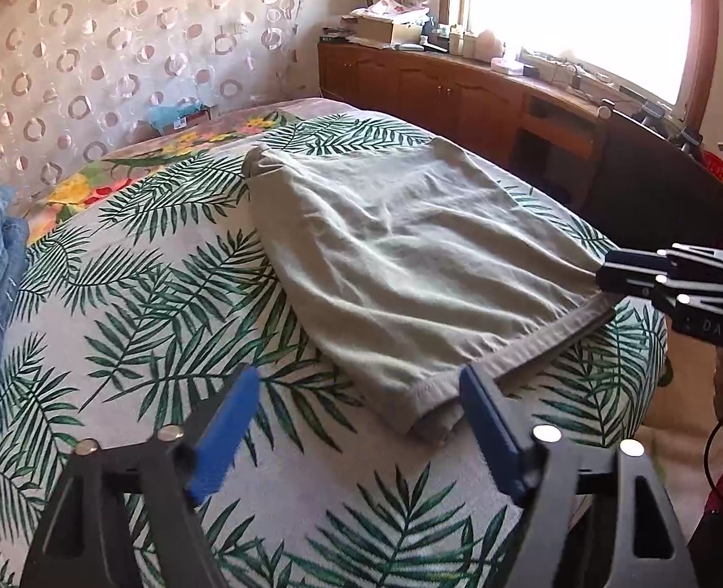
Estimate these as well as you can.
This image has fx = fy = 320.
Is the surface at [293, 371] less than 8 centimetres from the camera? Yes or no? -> No.
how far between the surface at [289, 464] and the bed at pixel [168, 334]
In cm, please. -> Between the surface at [289, 464] and the bed at pixel [168, 334], the distance is 10.6 centimetres.
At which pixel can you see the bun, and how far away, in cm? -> I can't spot any bun.
